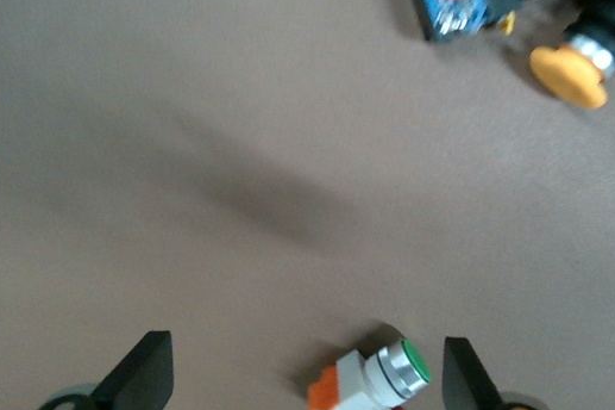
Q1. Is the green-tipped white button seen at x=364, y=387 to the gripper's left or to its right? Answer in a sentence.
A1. From the hand's current position, the green-tipped white button seen at x=364, y=387 is to the right.

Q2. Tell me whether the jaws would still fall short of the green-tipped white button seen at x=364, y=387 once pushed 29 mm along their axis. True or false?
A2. True

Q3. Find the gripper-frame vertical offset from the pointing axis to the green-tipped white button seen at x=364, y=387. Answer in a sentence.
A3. Viewed through the wrist-mounted camera, the green-tipped white button seen at x=364, y=387 is displaced vertically from the gripper's boresight by 44 mm down.

